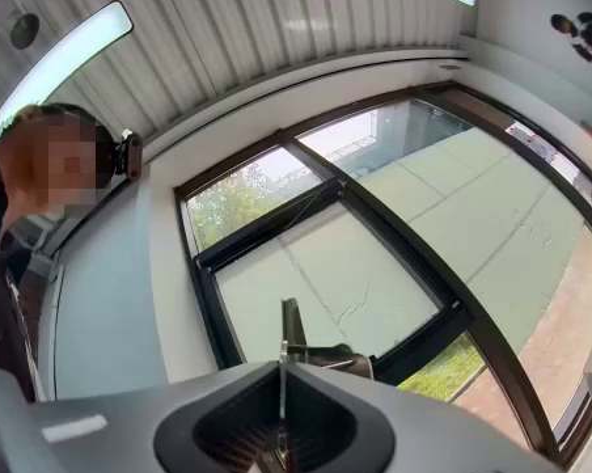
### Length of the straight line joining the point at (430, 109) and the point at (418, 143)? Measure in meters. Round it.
0.77 m

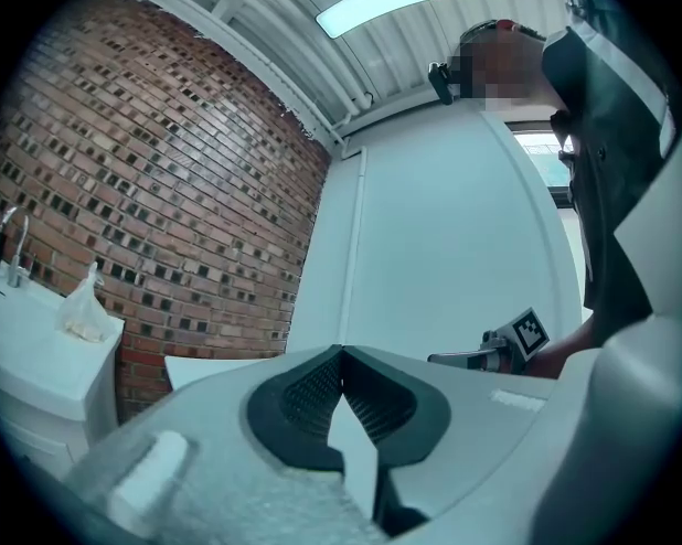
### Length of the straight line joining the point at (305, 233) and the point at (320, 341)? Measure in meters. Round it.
0.71 m

